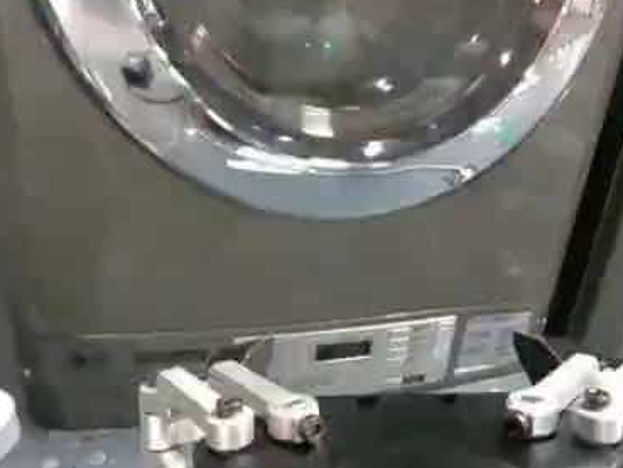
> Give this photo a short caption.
Robot arms before a front-loading laundry machine
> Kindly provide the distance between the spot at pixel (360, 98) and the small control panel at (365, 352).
313 mm
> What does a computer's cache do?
It keeps frequently used data close at hand so it can be accessed faster.
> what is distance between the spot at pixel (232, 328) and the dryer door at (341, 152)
236 mm
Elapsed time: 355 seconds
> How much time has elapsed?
355 seconds
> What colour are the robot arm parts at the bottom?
White
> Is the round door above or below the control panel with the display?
Above
